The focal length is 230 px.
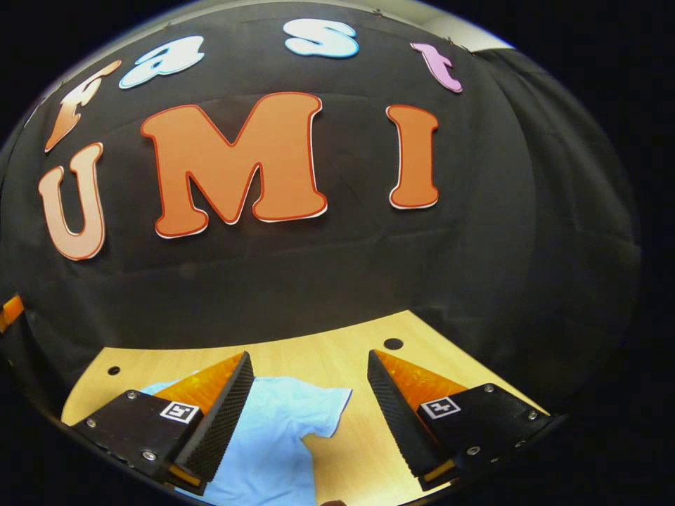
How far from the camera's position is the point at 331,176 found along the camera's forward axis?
16.97 inches

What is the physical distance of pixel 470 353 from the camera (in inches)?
22.36

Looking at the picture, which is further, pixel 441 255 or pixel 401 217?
pixel 441 255

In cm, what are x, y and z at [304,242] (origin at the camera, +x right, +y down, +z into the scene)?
(-7.0, -2.4, 46.8)

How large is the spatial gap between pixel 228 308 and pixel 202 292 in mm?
78

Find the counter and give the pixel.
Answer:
(338, 358)

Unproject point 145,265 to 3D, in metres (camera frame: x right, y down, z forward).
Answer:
(-0.413, 0.028, 0.358)

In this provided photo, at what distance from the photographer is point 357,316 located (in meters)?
0.611

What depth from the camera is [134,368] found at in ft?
1.161

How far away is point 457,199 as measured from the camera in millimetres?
572

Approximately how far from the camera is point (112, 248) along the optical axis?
1.032ft

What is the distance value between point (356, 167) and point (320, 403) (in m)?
0.544

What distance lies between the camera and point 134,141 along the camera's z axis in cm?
24.8

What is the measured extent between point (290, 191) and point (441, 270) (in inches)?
20.54

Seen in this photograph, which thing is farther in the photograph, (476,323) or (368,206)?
(476,323)

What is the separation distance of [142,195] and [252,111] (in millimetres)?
286

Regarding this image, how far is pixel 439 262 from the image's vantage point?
2.094ft

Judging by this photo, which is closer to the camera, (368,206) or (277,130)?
(277,130)

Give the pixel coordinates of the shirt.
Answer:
(275,436)
